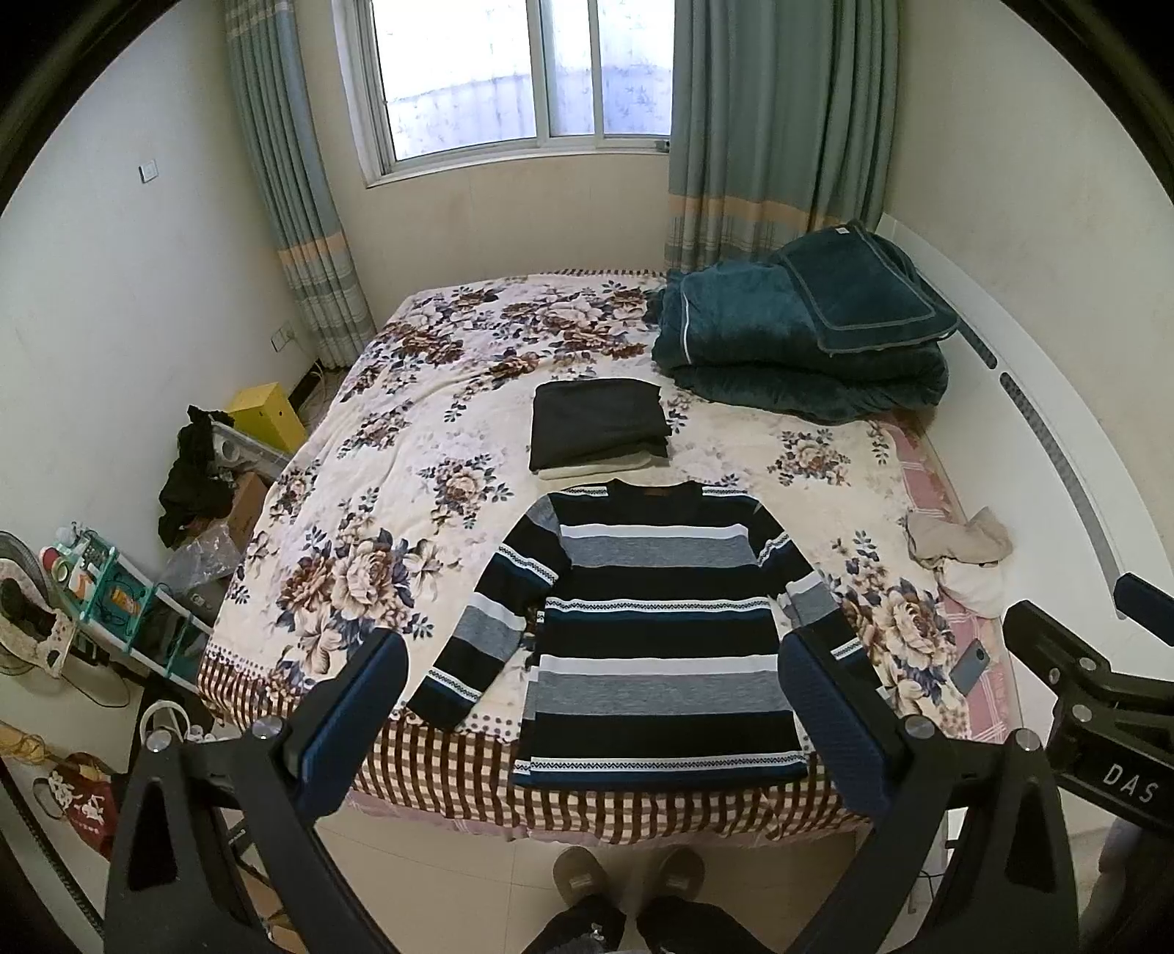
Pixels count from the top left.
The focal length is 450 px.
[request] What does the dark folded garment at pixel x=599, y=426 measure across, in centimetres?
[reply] Probably around 27.3cm.
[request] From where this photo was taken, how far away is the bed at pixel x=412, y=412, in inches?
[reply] Roughly 40.9in.
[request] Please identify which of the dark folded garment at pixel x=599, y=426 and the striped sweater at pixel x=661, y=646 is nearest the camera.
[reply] It's the striped sweater.
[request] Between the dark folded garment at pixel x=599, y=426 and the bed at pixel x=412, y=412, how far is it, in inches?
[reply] Best guess: 19.1in.
